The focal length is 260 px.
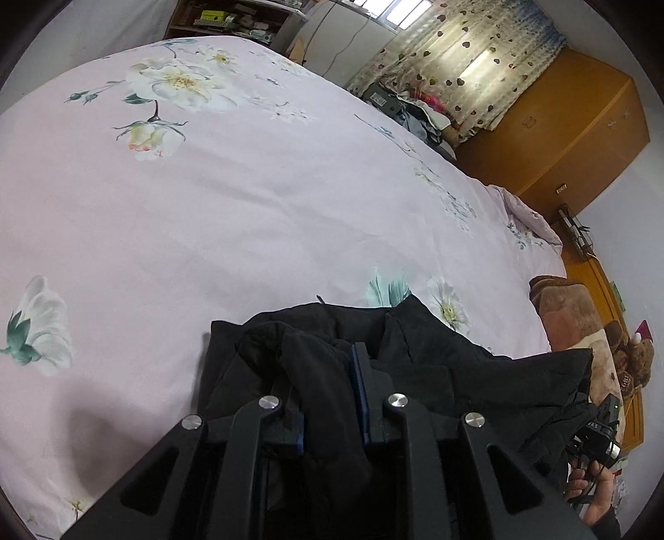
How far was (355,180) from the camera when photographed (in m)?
0.360

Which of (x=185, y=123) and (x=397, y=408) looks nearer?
(x=397, y=408)

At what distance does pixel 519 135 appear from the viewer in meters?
1.033

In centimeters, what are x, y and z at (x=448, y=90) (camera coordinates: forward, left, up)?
(121.0, -82.6, 131.6)

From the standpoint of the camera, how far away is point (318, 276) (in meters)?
0.234

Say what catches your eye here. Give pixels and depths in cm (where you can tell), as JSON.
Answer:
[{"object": "pink floral bed", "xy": [208, 208], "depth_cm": 19.6}, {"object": "black padded jacket", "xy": [415, 374]}]

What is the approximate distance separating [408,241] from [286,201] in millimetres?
193

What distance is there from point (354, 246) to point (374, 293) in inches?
2.22

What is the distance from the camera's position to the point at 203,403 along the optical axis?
0.125 metres

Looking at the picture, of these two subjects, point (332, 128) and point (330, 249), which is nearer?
point (330, 249)

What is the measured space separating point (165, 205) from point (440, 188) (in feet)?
2.169

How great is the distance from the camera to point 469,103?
4.005 feet

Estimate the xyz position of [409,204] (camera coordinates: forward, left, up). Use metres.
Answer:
(0.428, -0.148, 0.144)

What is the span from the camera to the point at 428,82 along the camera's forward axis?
1197 mm

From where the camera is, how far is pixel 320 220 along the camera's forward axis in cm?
27.0

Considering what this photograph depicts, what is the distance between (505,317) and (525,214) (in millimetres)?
825

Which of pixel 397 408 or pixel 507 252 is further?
pixel 507 252

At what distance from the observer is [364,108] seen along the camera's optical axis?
2.293 feet
